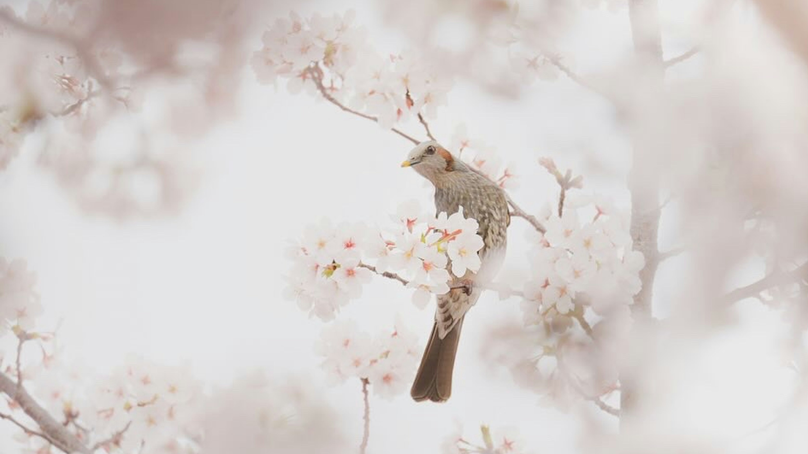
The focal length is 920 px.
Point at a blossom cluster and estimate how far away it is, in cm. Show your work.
Position in the image: (381, 254)
Edge pixels: (288, 276), (480, 239)
Span in the image = √((480 - 288)² + (276 - 239)²) = 196 px
True span ≈ 16.4 cm
Distance from the camera = focal length × true span / span in the image = 920 × 16.4 / 196 = 77.0 cm
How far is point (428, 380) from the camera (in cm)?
94.3
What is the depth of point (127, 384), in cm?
98.2
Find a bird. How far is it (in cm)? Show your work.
Position in the image: (466, 288)
Edge pixels: (443, 401), (466, 164)
Span in the image = √((466 - 443)² + (401 - 164)²) = 238 px
True span ≈ 25.3 cm
Distance from the camera = focal length × true span / span in the image = 920 × 25.3 / 238 = 97.8 cm
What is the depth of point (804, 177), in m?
0.508
